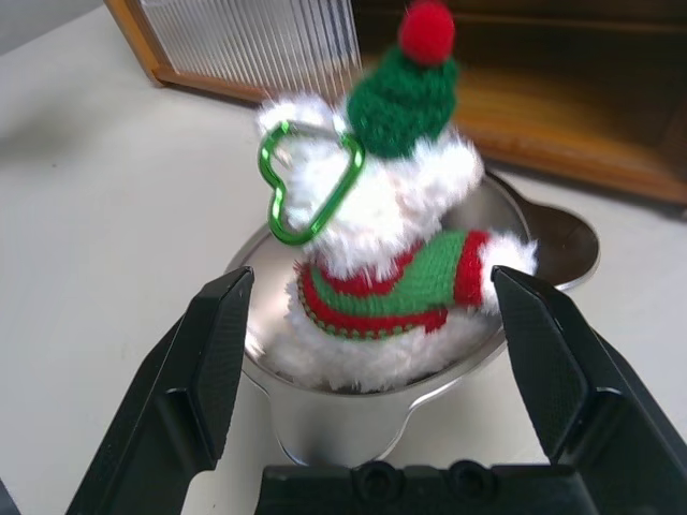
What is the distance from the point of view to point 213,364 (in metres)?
0.078

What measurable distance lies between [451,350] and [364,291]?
3.8 centimetres

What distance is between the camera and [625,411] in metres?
0.066

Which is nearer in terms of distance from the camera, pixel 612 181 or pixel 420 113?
pixel 420 113

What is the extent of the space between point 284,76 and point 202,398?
303 mm

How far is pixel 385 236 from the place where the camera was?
5.55 inches

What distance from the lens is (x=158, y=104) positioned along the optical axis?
17.06 inches

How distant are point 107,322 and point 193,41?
256mm

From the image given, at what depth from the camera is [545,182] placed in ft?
0.775

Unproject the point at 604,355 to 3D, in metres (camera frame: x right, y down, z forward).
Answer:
(0.046, 0.017, 0.073)

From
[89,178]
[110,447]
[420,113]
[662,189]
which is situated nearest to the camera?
[110,447]

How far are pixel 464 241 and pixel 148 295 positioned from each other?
0.652ft

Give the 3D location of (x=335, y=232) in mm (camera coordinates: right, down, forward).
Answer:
(-1, -8, 138)

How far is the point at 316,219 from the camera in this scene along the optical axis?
0.133 metres

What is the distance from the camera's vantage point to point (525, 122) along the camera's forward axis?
258 millimetres

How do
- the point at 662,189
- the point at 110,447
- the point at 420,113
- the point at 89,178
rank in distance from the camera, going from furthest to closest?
the point at 89,178
the point at 662,189
the point at 420,113
the point at 110,447

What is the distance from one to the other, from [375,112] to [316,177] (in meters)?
0.028

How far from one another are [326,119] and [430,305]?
7.3cm

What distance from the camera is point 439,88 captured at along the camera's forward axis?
12.9 centimetres

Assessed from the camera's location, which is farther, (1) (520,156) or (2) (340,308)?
(1) (520,156)

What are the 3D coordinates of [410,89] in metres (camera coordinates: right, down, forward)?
(0.022, -0.051, 0.129)

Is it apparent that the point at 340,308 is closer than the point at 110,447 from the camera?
No

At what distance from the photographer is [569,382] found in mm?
73
